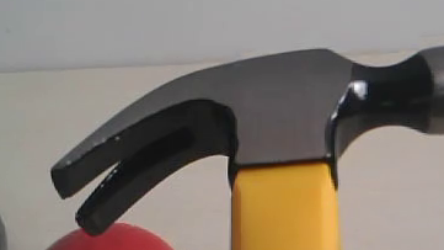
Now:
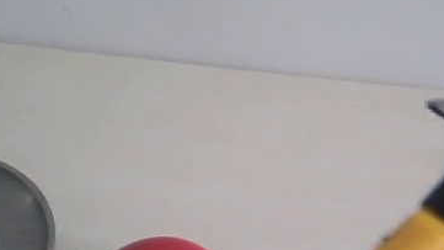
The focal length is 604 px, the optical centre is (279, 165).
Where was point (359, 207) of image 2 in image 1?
hidden
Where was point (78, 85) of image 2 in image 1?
[30, 102]
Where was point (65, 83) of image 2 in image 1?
[17, 101]
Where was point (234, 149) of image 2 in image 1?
hidden
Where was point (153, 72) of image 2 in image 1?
[104, 79]
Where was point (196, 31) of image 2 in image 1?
[140, 32]
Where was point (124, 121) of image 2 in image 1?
[77, 129]
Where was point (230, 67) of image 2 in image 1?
[181, 63]
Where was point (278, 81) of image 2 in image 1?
hidden
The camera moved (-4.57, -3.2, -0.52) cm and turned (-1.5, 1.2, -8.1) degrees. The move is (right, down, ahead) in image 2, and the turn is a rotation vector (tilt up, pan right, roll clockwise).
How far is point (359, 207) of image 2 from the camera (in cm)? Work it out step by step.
Same point in image 1: hidden, so can't triangulate
Depth ≈ 47.3 cm
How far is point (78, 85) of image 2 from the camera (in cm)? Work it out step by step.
Same point in image 1: (30, 102)
Lens distortion: small
With the camera's turn undone = (30, 102) rotated by (1.5, -1.2, 8.1) degrees = (27, 50)
Shift in x = 27 - 78 = -51 px
Pixels from centre = 27 - 279 = -252 px
Depth = (focal length * move right - pixels from centre * move ahead) / shift = (604 * (-4.57) - (-252) * (-0.52)) / (-51) = (-2760.28 - 131.04) / (-51) = -2891.32 / (-51) = 56.7 cm
